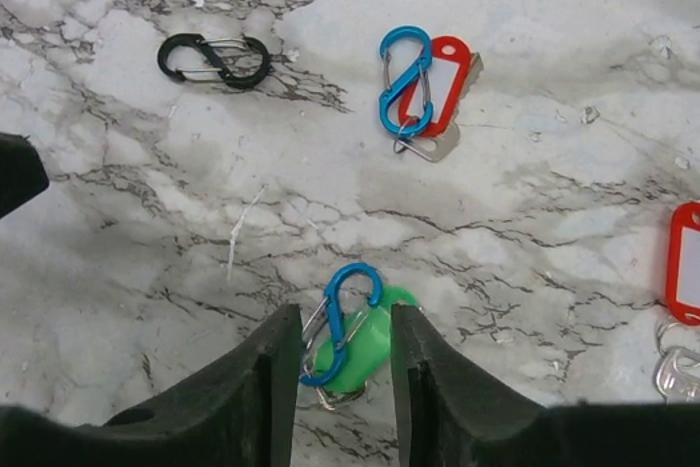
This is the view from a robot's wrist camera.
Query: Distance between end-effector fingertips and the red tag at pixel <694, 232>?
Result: 0.146 m
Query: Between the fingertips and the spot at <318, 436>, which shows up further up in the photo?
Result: the fingertips
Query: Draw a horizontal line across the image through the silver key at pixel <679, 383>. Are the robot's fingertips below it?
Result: no
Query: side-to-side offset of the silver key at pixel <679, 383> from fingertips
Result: 0.124 m right
